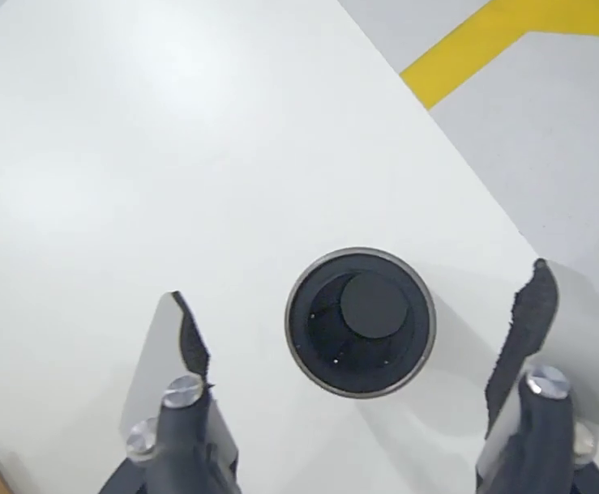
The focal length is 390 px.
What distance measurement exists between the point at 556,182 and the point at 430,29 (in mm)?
407

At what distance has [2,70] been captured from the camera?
259mm

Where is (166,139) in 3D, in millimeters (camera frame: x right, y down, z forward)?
(-70, -56, 224)

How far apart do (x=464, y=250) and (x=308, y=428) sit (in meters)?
0.122

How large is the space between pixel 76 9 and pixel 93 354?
0.196 metres

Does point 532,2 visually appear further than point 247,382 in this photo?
Yes

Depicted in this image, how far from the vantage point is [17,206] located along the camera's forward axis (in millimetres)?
252

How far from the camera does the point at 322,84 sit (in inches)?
7.85

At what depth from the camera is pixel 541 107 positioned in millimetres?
707

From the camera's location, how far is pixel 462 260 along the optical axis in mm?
176

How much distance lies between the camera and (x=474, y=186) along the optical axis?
176 mm

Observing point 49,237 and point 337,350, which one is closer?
point 337,350

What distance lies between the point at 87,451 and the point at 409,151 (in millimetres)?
246

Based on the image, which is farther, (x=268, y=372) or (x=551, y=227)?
(x=551, y=227)

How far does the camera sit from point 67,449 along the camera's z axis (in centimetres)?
23.8

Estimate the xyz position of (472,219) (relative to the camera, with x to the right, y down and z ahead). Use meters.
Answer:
(0.080, -0.014, 0.176)

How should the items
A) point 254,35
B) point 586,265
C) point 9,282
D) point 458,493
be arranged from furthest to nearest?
point 586,265 > point 9,282 > point 254,35 > point 458,493

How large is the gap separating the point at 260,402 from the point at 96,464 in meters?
0.110

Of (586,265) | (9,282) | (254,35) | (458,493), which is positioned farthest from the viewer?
(586,265)

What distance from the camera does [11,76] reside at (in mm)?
256

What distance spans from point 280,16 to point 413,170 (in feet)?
0.342

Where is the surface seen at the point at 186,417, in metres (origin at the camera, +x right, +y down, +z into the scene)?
(-0.024, 0.035, 0.082)

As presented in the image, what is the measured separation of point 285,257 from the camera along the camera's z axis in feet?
0.666
